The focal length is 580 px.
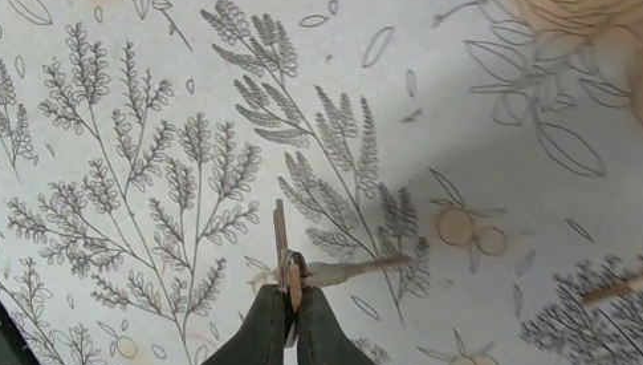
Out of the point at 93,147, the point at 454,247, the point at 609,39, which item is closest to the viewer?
the point at 609,39

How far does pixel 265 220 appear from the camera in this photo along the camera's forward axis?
0.601 ft

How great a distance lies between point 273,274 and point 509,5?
0.342ft

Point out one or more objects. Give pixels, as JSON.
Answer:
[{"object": "small key", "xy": [287, 262]}]

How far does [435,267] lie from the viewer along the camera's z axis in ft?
0.56

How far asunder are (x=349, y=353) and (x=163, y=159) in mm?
113

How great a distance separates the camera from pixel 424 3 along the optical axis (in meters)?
0.16

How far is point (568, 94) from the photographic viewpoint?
15.3cm

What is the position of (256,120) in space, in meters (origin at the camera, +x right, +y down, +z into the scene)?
(-0.020, -0.019, 0.176)

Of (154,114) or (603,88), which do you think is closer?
(603,88)

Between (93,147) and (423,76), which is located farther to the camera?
(93,147)

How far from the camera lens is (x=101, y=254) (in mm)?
203

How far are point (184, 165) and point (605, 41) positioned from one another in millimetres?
124

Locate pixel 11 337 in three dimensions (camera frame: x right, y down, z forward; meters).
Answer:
(-0.128, 0.064, 0.225)

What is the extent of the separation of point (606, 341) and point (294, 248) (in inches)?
3.76

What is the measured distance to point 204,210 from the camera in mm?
188

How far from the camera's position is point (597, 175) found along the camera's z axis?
155mm

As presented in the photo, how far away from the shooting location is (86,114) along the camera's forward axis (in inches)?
7.54
